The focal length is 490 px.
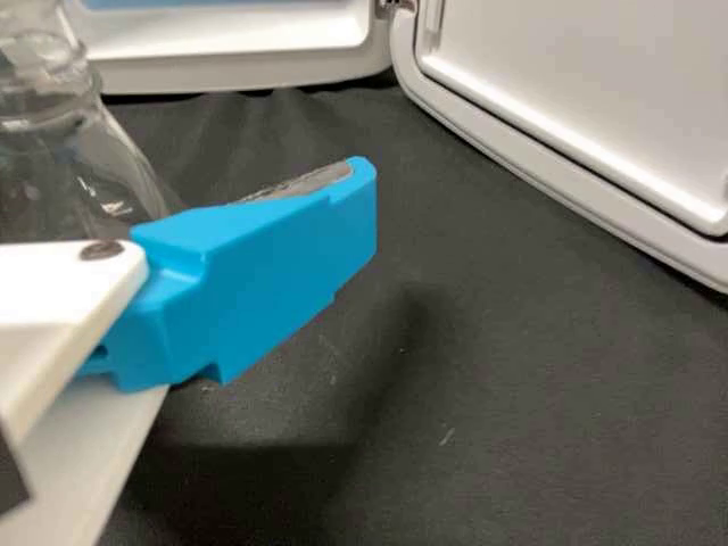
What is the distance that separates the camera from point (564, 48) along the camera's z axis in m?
0.235

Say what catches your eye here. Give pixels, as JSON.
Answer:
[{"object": "flask", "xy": [63, 148]}]

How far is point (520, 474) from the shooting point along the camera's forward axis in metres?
0.178

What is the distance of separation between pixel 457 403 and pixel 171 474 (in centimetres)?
10.9

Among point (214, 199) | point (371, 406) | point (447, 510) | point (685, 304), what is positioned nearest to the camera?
point (447, 510)

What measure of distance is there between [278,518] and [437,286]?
12.1cm

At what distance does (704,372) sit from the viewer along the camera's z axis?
20.3cm

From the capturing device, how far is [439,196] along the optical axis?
28.1 centimetres

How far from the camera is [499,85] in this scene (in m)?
0.276

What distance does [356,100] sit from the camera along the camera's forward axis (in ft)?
1.155

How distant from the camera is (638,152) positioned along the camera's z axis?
0.732 ft

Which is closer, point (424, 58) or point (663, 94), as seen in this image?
point (663, 94)

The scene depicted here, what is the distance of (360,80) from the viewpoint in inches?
14.65

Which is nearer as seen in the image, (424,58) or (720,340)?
(720,340)

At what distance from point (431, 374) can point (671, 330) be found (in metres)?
0.108

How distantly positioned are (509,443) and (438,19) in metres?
0.237

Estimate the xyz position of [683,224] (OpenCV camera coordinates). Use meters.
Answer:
(0.141, -0.021, 0.218)

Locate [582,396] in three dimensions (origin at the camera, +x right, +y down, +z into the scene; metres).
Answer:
(0.088, 0.048, 0.198)
